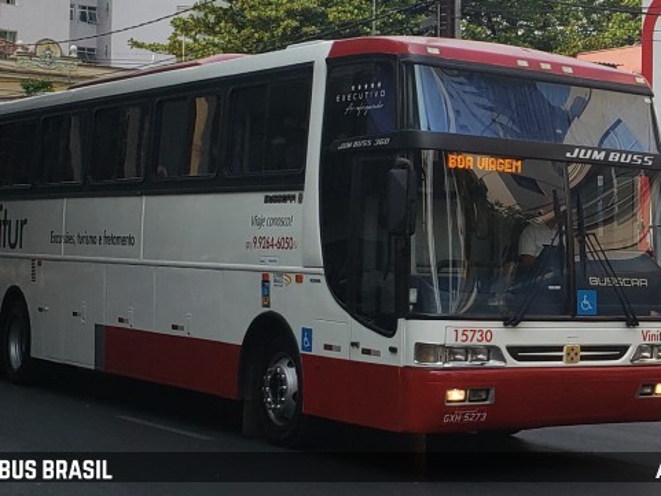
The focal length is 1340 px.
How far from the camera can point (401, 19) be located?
4638cm

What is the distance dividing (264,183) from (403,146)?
6.82 ft

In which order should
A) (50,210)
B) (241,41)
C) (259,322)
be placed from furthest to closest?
(241,41), (50,210), (259,322)

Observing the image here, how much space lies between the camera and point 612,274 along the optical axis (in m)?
10.5

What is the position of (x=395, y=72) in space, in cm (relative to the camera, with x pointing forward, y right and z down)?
(1025, 49, -134)

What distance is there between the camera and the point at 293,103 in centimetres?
1146

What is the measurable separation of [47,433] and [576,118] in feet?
18.0

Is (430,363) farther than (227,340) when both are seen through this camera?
No

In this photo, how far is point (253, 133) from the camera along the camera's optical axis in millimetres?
11984

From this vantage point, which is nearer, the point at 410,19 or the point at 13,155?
the point at 13,155

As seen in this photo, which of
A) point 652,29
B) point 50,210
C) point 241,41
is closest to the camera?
point 50,210

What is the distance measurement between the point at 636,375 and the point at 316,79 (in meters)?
3.53

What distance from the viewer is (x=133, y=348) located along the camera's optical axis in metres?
13.9

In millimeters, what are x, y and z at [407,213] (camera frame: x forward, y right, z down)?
(9675, 555, -248)

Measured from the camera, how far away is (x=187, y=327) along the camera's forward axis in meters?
12.9

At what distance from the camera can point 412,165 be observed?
981 cm

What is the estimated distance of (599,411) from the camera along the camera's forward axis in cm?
1044

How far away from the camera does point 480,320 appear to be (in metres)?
9.83

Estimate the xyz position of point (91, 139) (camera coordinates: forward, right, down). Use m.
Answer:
(14.98, -2.66, -1.21)

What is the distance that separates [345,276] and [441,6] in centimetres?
1468

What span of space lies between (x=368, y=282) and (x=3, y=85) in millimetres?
44313

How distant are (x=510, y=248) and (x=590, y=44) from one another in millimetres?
40502

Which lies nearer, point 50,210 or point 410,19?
point 50,210
